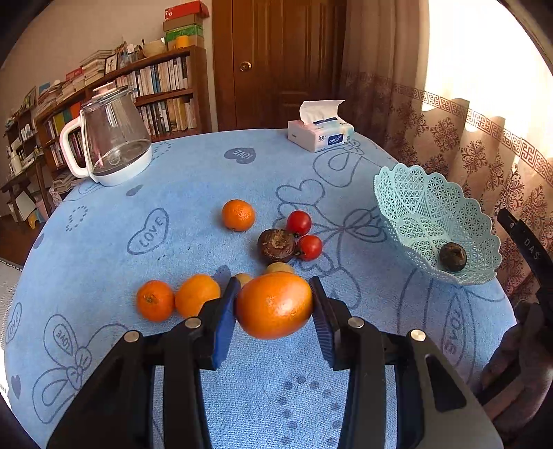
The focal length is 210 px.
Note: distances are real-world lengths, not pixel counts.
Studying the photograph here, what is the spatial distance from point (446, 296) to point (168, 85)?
1.44 m

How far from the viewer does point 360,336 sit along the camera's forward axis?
66mm

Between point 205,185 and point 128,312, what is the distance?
0.721 ft

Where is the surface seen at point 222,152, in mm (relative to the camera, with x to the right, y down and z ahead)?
(-107, -156, 409)

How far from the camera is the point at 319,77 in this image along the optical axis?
1.09 metres

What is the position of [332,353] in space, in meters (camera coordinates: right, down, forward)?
(0.021, 0.046, 0.066)

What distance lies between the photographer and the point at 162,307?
0.514ft

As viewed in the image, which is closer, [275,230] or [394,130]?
[275,230]

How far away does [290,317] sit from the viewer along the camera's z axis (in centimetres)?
9.1

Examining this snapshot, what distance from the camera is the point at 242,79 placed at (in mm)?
1090

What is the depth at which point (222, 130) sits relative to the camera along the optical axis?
132.1 centimetres

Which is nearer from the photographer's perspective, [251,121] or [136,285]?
[136,285]

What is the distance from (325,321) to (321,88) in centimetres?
144.9

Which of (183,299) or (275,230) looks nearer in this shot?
(183,299)

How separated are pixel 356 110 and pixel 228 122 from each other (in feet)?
2.70

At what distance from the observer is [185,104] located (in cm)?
100.6

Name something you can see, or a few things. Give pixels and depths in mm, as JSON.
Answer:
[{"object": "large glossy orange", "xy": [274, 304], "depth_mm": 91}, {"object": "dark brown fruit", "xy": [276, 245], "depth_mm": 215}, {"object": "blue desk", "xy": [193, 180], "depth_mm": 333}, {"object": "pale-green lattice basket", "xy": [408, 193], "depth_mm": 287}]

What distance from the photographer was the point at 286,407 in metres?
0.12
